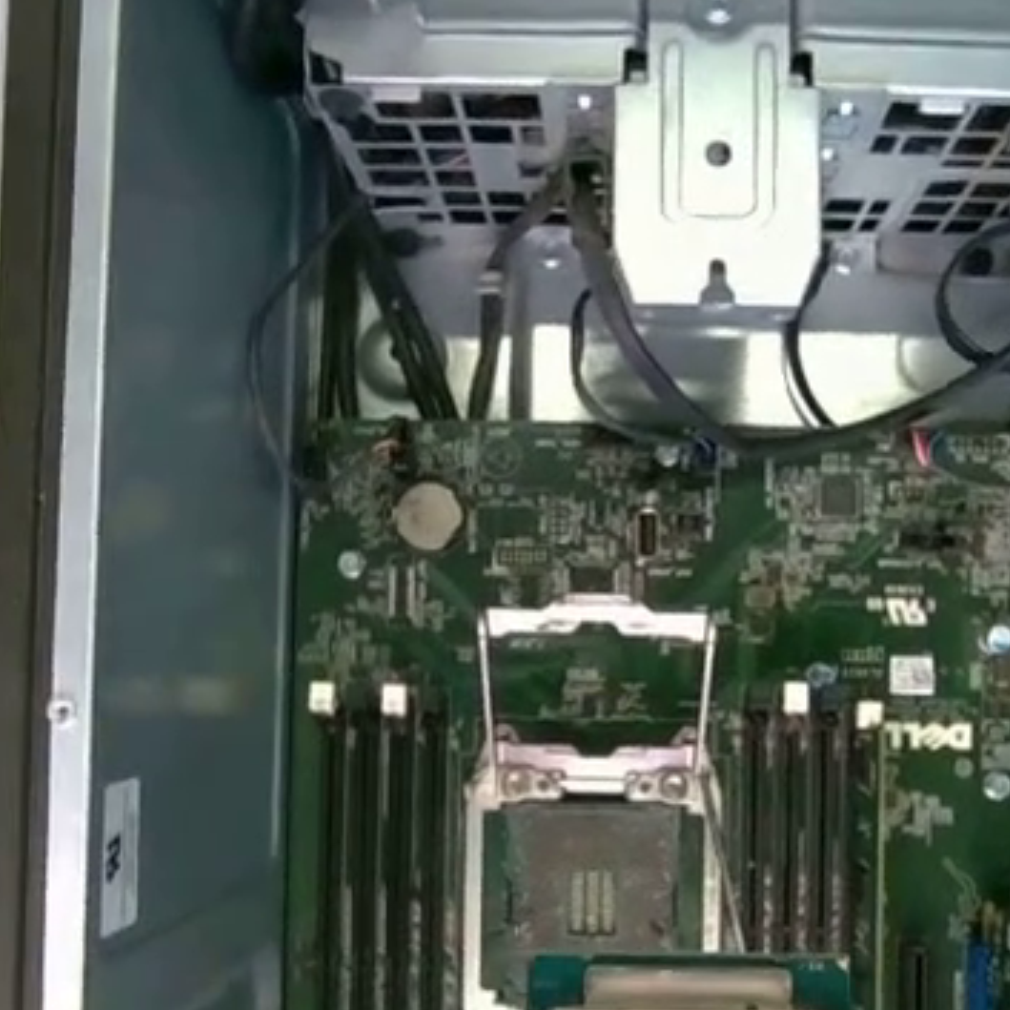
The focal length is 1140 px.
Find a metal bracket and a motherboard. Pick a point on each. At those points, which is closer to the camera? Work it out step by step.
Metal bracket: at (719, 175), depth ≈ 26.3 cm
Motherboard: at (928, 713), depth ≈ 34.1 cm
Compare the depths: 26.3 < 34.1
Closer to the camera: metal bracket
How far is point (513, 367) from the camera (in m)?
0.359
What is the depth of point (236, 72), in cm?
28.6
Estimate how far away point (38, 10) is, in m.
0.193
